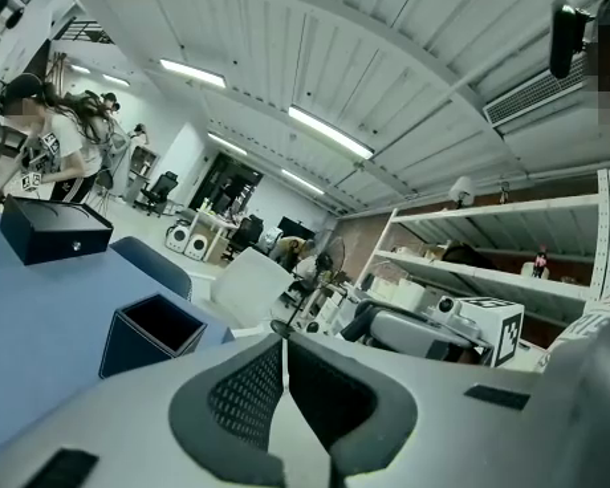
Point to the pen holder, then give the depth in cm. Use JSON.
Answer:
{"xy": [150, 336], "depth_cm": 16.2}

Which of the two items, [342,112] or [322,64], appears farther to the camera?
[342,112]

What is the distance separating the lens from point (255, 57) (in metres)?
1.984

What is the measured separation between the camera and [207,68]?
7.963 ft

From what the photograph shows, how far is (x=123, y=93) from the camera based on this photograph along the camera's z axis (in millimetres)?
2927

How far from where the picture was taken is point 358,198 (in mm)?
4979

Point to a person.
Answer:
(43,153)

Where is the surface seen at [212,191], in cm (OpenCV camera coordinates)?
(-220.6, -127.1, 440.3)

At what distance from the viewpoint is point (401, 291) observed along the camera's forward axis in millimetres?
1579

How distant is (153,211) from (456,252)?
5.130 meters

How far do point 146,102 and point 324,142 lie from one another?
4407 millimetres

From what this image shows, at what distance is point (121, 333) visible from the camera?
153 mm

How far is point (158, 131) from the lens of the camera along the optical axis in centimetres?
355.3

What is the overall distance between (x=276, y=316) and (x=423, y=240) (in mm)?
2249

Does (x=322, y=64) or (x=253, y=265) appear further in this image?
(x=322, y=64)

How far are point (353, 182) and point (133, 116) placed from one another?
17.883 feet

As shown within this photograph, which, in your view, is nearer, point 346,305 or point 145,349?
point 145,349

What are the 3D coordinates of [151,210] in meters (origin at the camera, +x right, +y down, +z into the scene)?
(-3.384, -0.747, 3.652)

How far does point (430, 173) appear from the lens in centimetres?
268.8
